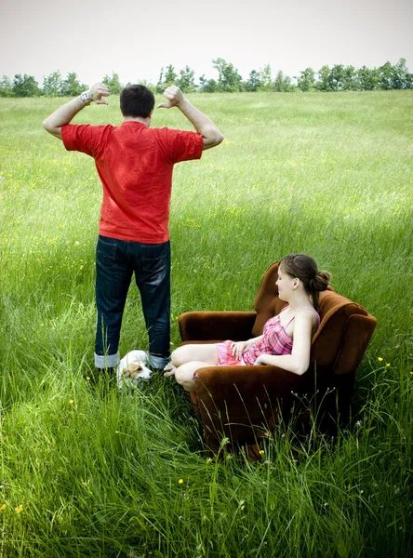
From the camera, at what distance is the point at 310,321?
2926mm

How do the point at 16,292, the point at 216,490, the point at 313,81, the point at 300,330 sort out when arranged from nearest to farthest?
the point at 216,490, the point at 300,330, the point at 16,292, the point at 313,81

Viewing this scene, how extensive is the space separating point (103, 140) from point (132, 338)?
1.55m

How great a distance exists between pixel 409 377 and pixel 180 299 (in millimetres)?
2033

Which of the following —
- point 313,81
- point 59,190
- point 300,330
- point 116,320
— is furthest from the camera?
point 313,81

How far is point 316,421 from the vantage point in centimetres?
298

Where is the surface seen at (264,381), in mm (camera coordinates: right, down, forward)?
(303, 535, 2824)

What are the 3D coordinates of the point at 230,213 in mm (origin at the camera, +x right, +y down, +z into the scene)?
(298, -823, 6812)

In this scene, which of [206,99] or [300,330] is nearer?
[300,330]

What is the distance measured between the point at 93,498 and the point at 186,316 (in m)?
1.45

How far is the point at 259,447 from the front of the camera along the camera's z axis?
9.38ft

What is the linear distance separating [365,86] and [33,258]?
2706 cm

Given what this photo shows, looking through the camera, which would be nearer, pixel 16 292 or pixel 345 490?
pixel 345 490

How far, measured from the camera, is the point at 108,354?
138 inches

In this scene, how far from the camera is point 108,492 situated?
2520 millimetres

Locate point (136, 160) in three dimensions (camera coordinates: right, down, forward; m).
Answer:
(-0.40, -0.68, 3.11)

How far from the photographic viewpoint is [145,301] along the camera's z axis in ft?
11.4

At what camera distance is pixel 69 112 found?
307cm

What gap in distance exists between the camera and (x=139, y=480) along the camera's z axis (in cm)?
258

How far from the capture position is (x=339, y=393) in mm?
2965

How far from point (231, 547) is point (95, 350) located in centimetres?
171

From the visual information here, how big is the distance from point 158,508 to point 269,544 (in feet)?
1.70

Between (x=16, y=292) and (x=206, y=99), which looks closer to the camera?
(x=16, y=292)
